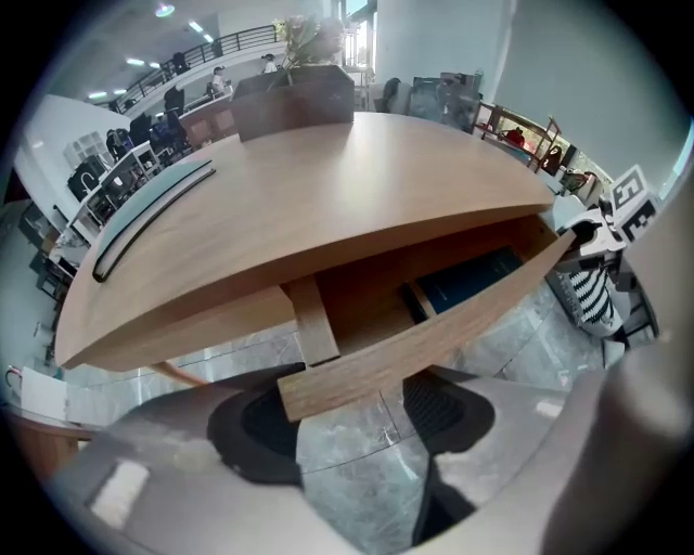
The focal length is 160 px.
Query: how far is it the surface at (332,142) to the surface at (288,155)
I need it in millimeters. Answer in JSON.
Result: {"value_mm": 48}
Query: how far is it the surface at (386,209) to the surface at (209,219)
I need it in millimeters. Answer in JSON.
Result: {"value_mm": 92}
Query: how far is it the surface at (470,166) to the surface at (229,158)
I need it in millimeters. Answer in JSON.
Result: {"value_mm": 250}
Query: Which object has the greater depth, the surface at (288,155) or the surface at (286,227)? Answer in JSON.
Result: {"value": "surface at (288,155)"}
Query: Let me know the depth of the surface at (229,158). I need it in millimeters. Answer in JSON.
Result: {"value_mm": 131}
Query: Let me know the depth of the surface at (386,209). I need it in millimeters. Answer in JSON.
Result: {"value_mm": 68}
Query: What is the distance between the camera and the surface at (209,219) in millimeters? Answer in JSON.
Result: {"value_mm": 69}
